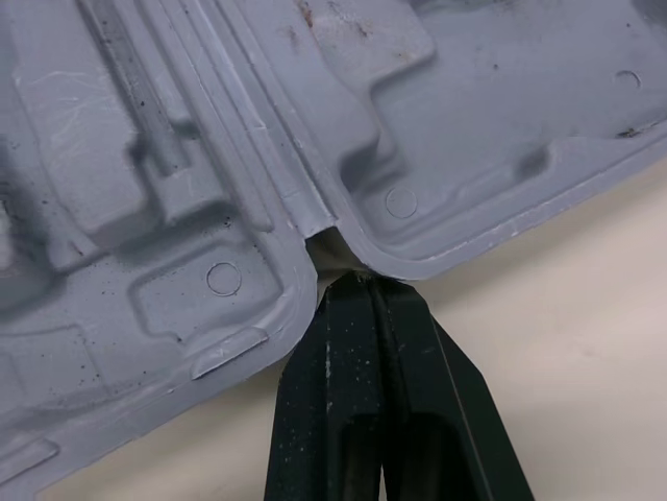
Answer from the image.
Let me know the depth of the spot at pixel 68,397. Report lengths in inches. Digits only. 3.4
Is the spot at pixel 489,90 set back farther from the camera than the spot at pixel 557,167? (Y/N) Y
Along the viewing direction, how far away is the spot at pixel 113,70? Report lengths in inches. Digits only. 3.6
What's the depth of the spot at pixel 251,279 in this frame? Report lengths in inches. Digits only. 3.6
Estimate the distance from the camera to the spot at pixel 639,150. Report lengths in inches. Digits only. 3.8
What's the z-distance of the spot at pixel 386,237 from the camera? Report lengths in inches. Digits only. 3.7
